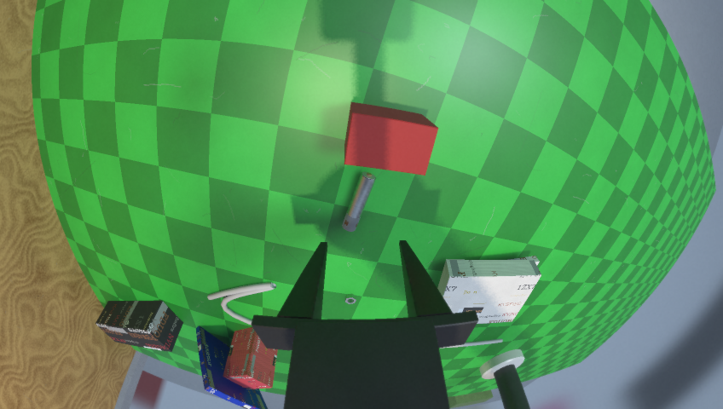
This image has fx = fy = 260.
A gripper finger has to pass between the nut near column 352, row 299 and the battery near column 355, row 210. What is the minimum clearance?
0.082 meters

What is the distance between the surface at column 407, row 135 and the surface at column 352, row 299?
0.174 meters

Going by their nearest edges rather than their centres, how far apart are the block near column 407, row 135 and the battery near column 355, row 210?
0.016 meters

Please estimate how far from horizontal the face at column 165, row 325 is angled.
90 degrees

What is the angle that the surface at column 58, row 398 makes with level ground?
90 degrees

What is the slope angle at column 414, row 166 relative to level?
0 degrees

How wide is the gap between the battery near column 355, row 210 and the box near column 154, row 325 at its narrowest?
0.263 meters

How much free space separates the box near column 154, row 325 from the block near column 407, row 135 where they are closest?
0.298 meters

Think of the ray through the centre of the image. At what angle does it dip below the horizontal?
58 degrees

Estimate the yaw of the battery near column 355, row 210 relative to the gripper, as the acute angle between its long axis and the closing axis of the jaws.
70 degrees

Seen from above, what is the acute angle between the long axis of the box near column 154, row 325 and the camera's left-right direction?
13 degrees

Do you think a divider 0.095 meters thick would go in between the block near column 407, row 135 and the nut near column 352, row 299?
yep

